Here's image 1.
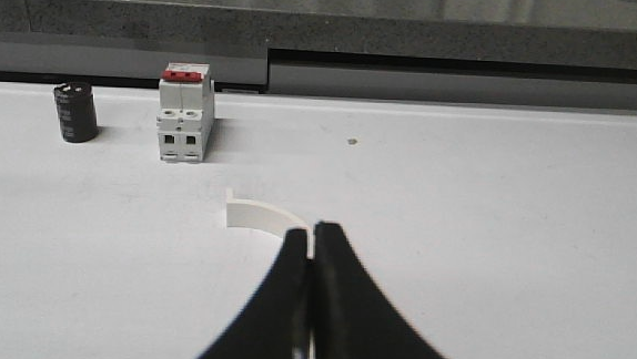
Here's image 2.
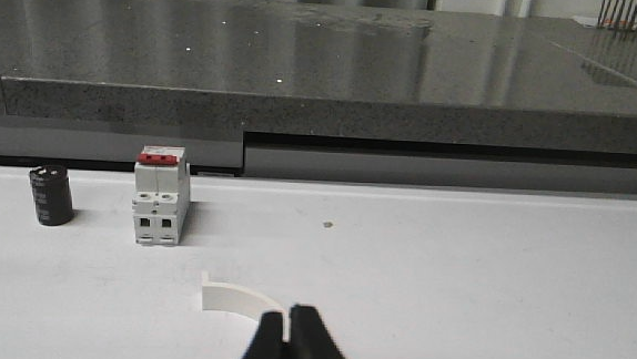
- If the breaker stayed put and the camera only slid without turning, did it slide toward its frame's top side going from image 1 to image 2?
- Yes.
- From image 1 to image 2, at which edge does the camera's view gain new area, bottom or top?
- Top.
